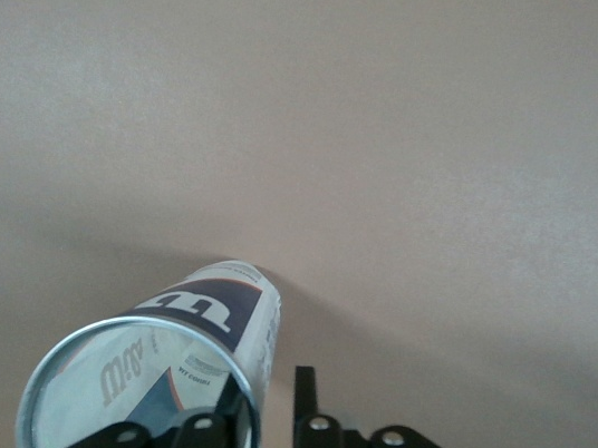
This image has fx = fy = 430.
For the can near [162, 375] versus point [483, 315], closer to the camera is the can near [162, 375].
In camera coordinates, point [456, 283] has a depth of 13 inches.
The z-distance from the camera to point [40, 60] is 13 inches.
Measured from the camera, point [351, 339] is 13 inches away.
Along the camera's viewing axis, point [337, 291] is 13 inches out.
